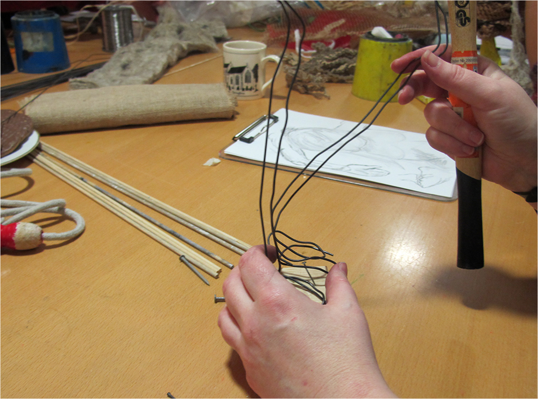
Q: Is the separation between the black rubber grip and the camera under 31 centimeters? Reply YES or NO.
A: NO
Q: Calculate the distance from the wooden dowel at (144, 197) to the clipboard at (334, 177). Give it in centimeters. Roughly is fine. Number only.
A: 23
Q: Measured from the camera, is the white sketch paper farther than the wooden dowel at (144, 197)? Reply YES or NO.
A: YES
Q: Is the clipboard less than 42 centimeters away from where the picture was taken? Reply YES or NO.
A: NO
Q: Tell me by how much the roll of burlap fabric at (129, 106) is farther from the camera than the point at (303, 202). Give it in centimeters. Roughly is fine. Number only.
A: 13
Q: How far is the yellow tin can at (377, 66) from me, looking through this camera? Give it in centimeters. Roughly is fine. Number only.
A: 82
